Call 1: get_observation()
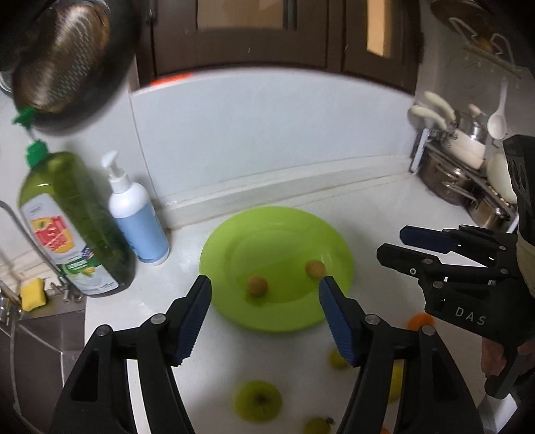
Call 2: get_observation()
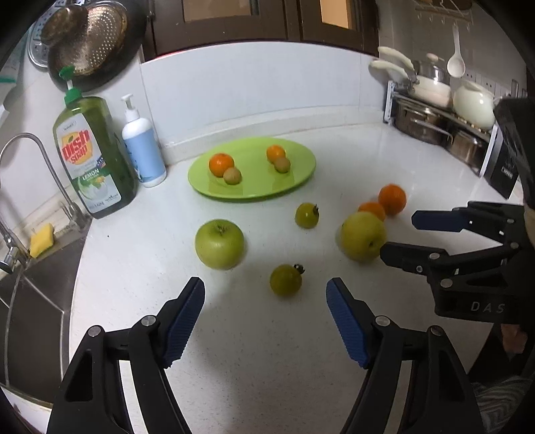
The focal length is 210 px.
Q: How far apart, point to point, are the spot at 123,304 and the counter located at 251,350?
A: The distance of the spot at 123,304 from the counter located at 251,350 is about 0.150 meters.
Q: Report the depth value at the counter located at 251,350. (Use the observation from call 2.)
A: The depth of the counter located at 251,350 is 0.146 meters.
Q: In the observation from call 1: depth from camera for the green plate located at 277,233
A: Relative to the camera, the green plate located at 277,233 sits at a depth of 0.341 meters.
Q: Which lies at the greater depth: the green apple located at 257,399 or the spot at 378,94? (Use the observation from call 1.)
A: Looking at the green apple located at 257,399 and the spot at 378,94, the one further back is the spot at 378,94.
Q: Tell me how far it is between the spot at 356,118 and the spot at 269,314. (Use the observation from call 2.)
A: Going straight from the spot at 356,118 to the spot at 269,314 covers 0.623 meters.
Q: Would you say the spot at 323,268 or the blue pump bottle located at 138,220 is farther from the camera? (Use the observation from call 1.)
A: Of the spot at 323,268 and the blue pump bottle located at 138,220, the one with the larger depth is the spot at 323,268.
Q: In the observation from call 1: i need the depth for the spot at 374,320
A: The picture puts the spot at 374,320 at a depth of 0.072 meters.
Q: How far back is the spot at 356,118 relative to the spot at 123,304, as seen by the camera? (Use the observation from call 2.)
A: The depth of the spot at 356,118 exceeds that of the spot at 123,304 by 0.358 meters.
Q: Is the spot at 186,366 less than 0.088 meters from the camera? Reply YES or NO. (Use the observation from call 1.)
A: NO
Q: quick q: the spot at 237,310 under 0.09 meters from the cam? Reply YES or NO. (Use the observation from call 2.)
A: NO
